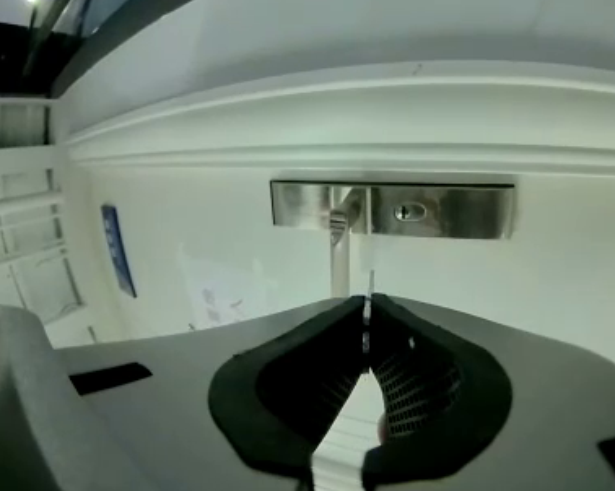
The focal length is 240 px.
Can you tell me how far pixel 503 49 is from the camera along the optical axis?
13.4 centimetres

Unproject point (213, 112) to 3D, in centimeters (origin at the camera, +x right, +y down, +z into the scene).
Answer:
(-13.8, -17.5, 30.8)

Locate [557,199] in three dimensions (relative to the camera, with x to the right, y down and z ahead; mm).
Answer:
(278, -35, 188)

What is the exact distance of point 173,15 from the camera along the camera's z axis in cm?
31.2

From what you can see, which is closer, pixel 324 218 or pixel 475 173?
pixel 475 173

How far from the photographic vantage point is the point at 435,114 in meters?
0.19

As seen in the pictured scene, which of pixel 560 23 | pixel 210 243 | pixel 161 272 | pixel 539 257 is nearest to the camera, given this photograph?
pixel 560 23

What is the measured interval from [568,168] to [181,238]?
651 mm

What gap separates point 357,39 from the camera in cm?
19.7

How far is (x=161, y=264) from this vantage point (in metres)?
0.60

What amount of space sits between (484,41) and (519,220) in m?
0.20

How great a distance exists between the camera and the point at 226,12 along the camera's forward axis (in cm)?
25.9

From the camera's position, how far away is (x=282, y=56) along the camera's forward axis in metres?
0.24

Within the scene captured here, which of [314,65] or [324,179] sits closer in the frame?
[314,65]

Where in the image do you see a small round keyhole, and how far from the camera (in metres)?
(405, 210), 0.274 metres

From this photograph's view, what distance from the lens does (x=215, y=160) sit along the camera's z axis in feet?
1.17

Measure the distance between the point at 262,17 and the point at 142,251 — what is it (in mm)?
636

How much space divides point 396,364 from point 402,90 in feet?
0.73

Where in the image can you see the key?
(368,298)
